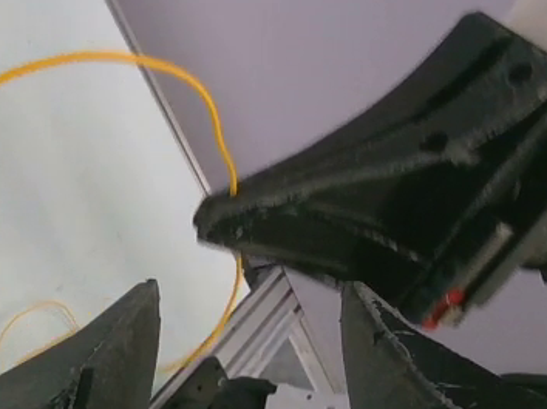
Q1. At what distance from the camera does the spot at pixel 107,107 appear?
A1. ~28.5 inches

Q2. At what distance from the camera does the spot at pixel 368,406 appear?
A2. ~4.4 inches

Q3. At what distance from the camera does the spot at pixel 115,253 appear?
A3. ~26.6 inches

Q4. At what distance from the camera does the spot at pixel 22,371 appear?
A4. ~3.5 inches

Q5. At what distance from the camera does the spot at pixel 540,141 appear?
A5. ~7.6 inches

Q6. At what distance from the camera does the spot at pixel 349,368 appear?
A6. ~5.2 inches

